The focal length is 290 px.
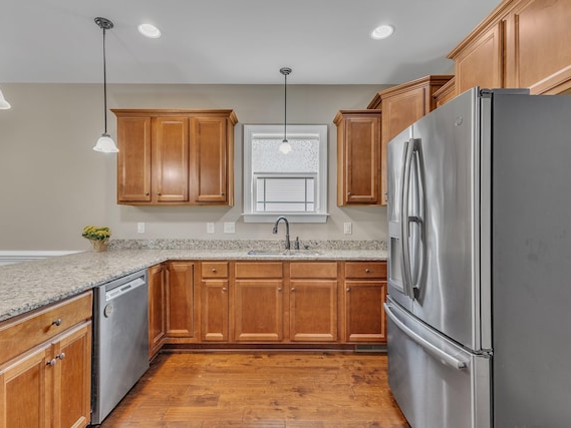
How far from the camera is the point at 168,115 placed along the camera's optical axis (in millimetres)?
2887

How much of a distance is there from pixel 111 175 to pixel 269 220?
186 cm

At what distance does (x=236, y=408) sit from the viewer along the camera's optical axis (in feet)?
6.25

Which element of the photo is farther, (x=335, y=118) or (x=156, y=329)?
(x=335, y=118)

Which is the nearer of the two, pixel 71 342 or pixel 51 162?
pixel 71 342

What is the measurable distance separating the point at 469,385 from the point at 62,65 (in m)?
4.04

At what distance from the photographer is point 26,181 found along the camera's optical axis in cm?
315

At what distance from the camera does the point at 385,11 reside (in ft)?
6.93

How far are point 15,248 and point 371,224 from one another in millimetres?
4036

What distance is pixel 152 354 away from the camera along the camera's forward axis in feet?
7.65

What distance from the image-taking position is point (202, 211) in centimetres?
324

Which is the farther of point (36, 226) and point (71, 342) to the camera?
point (36, 226)

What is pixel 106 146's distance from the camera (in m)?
2.26

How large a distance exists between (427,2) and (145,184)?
2855 mm

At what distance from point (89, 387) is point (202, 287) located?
3.72 ft

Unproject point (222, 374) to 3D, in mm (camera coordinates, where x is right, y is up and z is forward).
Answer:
(-517, -1308, 2317)

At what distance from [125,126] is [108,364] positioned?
7.26 ft

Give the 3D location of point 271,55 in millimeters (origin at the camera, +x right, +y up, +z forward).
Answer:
(-133, 1481, 2667)

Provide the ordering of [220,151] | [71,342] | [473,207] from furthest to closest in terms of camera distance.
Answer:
[220,151]
[71,342]
[473,207]

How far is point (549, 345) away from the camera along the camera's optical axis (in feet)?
3.80

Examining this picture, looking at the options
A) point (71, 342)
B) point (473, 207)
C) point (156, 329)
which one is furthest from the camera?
point (156, 329)

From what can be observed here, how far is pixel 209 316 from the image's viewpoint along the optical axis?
8.66 ft

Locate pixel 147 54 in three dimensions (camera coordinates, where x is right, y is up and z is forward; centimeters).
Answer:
(-129, 149, 263)
